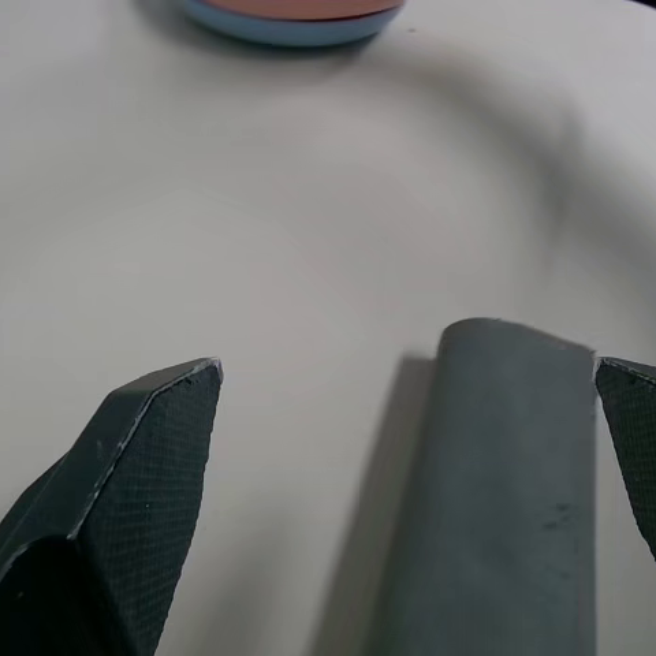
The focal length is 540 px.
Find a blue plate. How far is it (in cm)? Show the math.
Position in the image: (260, 30)
Opposite edges: (200, 22), (383, 28)
Apparent span = √((383 - 200)² + (28 - 22)²) = 183 px
Physical span ≈ 12.1 cm
Distance = focal length · physical span / apparent span = 540 · 12.1 / 183 = 35.7 cm
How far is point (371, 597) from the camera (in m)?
0.161
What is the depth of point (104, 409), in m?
0.073
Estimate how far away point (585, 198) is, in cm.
31.3
